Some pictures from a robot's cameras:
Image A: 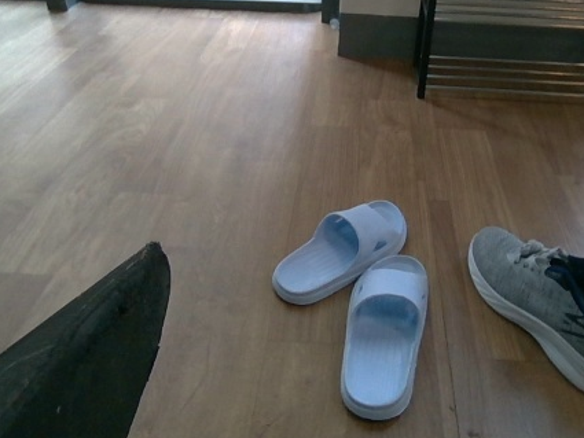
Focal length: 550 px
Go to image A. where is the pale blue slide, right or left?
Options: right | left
right
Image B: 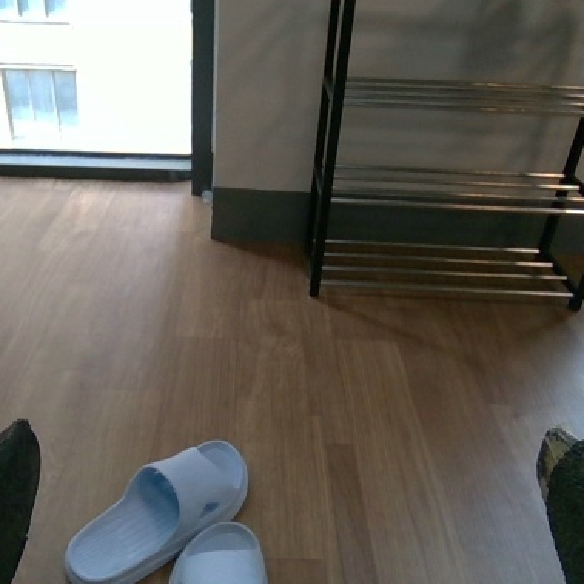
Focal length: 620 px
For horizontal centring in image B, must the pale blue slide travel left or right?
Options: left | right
right
